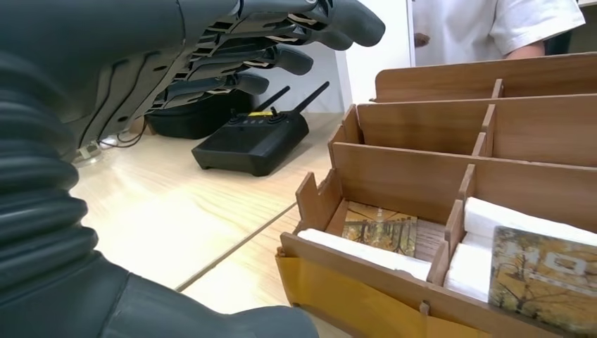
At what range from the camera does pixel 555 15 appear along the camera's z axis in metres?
0.552

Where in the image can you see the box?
(450, 212)

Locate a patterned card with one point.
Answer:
[381, 227]

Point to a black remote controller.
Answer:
(254, 137)

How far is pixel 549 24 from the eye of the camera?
21.90 inches

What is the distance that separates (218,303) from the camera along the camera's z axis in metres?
0.249
